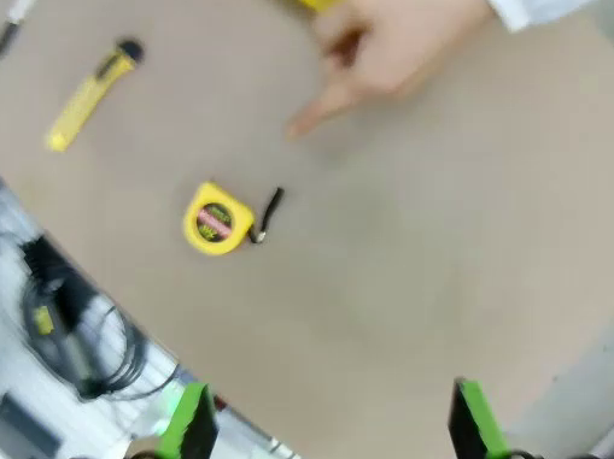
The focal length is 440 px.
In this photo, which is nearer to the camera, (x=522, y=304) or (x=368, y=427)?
(x=522, y=304)

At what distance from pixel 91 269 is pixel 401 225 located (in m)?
0.336

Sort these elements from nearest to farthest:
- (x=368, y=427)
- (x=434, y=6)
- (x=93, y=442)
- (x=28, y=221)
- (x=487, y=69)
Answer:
(x=434, y=6), (x=487, y=69), (x=368, y=427), (x=28, y=221), (x=93, y=442)

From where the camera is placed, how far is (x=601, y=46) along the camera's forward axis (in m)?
0.376

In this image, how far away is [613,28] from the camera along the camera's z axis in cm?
119.9

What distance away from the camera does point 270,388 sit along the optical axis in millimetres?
452

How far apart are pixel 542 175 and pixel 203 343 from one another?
39.7 centimetres

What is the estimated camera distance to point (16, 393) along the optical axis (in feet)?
2.119

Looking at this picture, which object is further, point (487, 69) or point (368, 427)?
point (368, 427)

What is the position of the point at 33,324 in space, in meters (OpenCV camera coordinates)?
(-0.452, 0.148, 0.611)

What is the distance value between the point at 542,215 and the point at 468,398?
1.139 ft

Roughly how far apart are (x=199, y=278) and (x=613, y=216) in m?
0.454

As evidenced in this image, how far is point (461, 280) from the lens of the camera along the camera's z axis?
1.385 ft

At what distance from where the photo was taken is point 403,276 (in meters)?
0.426

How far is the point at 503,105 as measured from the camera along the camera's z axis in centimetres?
39.5

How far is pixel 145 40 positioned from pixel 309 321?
341 mm

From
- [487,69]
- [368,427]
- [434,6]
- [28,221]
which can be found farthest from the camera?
[28,221]

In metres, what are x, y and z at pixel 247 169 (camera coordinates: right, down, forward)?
(-0.058, -0.059, 0.422)

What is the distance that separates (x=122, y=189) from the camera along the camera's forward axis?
433 mm

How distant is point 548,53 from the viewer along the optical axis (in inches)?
15.10

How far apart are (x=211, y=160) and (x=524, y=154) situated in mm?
312

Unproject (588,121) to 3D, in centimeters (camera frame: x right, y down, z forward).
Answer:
(29.6, -12.1, 38.9)
